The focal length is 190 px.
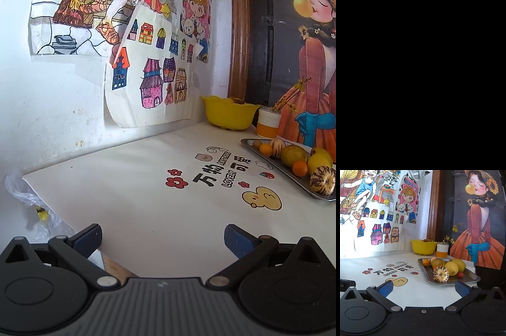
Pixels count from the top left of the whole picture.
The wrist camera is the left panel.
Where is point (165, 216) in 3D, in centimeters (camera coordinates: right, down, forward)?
(-0.2, 4.9, 19.2)

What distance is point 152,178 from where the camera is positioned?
0.258 m

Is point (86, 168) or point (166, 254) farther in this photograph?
point (86, 168)

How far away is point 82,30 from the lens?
0.661 feet

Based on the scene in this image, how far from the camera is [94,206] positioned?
17.5 centimetres

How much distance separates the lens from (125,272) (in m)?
0.125

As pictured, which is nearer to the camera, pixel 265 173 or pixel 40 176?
pixel 40 176

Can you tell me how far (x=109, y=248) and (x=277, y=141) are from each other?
41.5 centimetres

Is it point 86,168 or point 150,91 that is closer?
point 86,168

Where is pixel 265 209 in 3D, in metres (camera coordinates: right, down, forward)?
(0.123, 0.050, 0.216)

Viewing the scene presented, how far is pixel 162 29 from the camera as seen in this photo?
340mm

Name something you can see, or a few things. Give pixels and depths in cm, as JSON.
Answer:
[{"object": "yellow bowl", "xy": [230, 112], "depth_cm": 55.9}, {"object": "white table", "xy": [136, 194], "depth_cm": 21.6}, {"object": "striped melon", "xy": [322, 180], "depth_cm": 23.2}, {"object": "plastic bag", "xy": [32, 204], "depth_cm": 15.8}, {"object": "greenish fruit", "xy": [293, 155], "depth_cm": 33.2}]

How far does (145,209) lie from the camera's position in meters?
0.196

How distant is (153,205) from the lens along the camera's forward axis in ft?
0.675

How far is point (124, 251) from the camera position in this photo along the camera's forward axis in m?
0.143

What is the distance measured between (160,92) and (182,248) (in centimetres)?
34.7

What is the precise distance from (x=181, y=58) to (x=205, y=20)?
256 mm

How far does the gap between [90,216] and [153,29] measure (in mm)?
366
